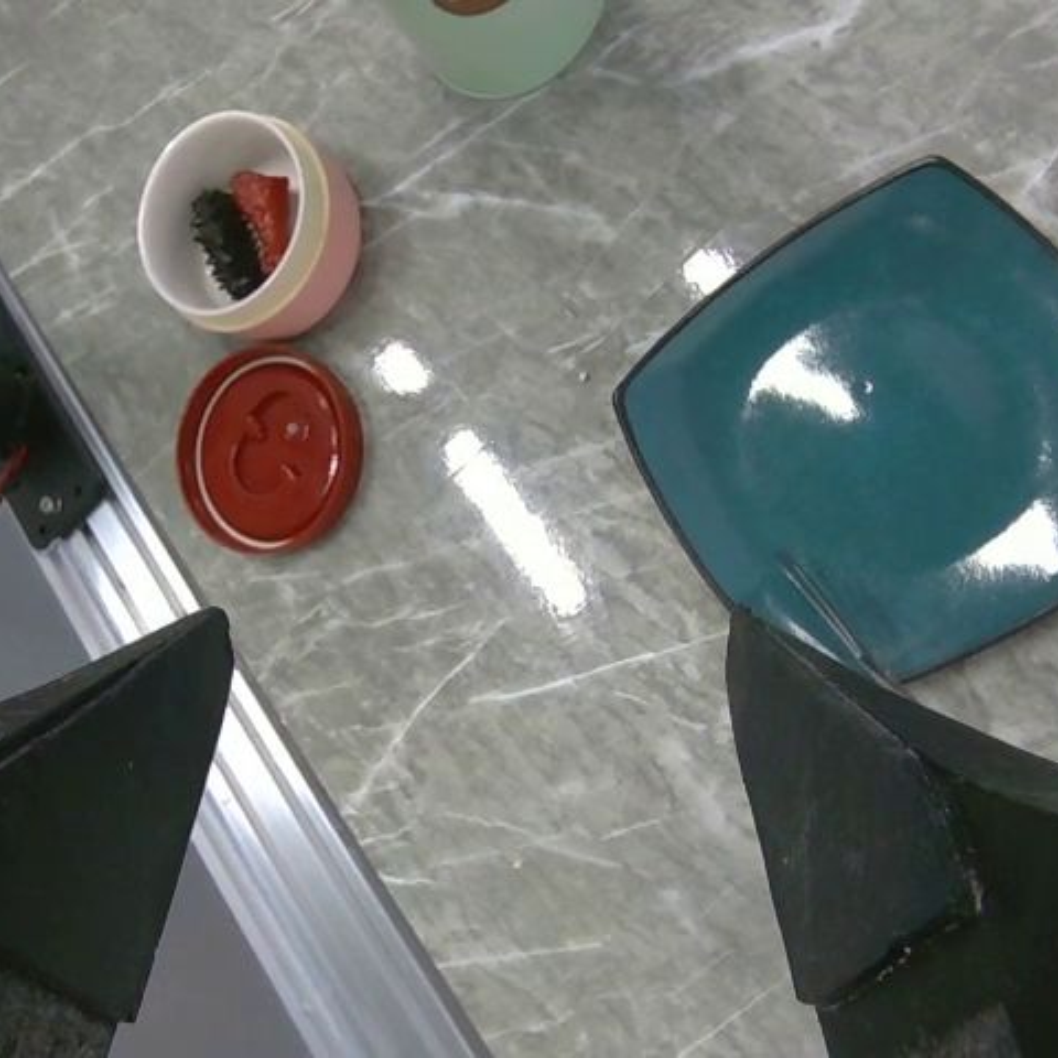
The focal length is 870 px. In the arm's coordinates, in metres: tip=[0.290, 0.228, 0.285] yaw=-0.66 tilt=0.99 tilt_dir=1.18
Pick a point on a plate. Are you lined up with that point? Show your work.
Plate: pixel (867, 417)
Spot straight below the gripper: (717, 597)
Gap right in the image ≈ 0.064 m
Gap up in the image ≈ 0.076 m
Image right, in the arm's axes = (cos(yaw), sin(yaw)) = (cos(-0.66), sin(-0.66)) = (0.790, -0.613)
Image up, in the arm's axes = (-sin(yaw), cos(yaw)) = (0.613, 0.790)
Move = gap right · image right + gap up · image up = 0.064 · (0.790, -0.613) + 0.076 · (0.613, 0.790) = (0.097, 0.021) m
New position = tip + move = (0.290, 0.228) + (0.097, 0.021) = (0.387, 0.249) m
Length of the move = √(0.097² + 0.021²) = 0.099 m
Lined up (within 0.02 m)? 0.099 ≥ 0.02, so no
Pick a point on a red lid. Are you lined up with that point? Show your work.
Red lid: pixel (270, 430)
Spot straight below the gripper: (717, 597)
Gap right in the image ≈ -0.252 m
Gap up in the image ≈ 0.093 m
Image right, in the arm's axes = (cos(yaw), sin(yaw)) = (cos(-0.66), sin(-0.66)) = (0.790, -0.613)
Image up, in the arm's axes = (-sin(yaw), cos(yaw)) = (0.613, 0.790)
Move = gap right · image right + gap up · image up = -0.252 · (0.790, -0.613) + 0.093 · (0.613, 0.790) = (-0.142, 0.228) m
New position = tip + move = (0.290, 0.228) + (-0.142, 0.228) = (0.148, 0.456) m
Length of the move = √((-0.142)² + 0.228²) = 0.269 m
Lined up (within 0.02 m)? 0.269 ≥ 0.02, so no
